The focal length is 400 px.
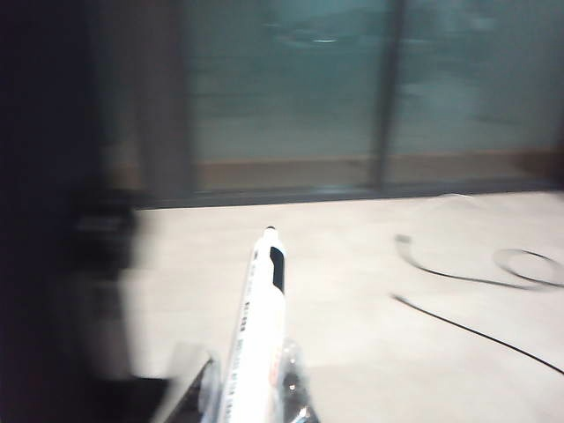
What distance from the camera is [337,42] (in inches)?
73.62

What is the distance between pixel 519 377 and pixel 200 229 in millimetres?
1366

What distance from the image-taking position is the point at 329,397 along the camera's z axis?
1094mm

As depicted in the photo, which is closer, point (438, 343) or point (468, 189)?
point (438, 343)

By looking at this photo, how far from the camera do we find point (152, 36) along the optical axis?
1.681 m

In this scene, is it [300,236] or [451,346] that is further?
[300,236]

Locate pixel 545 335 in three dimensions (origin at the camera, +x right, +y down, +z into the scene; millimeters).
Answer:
(843, 409, 1313)

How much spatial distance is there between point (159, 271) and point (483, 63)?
182.8 centimetres

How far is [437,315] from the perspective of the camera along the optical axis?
1397 mm

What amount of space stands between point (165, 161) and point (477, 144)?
165.7 centimetres

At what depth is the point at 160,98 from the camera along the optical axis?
1794mm

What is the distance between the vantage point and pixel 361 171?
217.7 cm

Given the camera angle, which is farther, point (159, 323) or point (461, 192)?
point (461, 192)

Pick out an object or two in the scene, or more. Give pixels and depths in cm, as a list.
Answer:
- floor (476,305): 145.6 cm
- pen (261,309): 11.7 cm

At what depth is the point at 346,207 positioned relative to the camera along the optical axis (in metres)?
2.183

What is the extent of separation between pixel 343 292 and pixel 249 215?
724 millimetres

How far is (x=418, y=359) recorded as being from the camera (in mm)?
1216

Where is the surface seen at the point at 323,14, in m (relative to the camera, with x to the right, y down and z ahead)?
(0.165, -0.880, 1.810)
